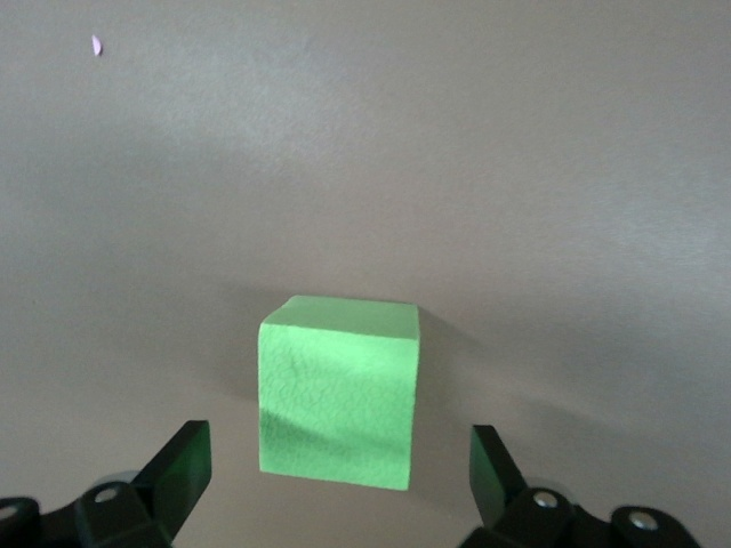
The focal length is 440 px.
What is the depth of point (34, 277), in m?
0.24
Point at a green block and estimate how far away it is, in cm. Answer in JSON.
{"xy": [336, 389], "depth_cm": 16.3}
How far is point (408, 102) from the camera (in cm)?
20.0
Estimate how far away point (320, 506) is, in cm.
23.9
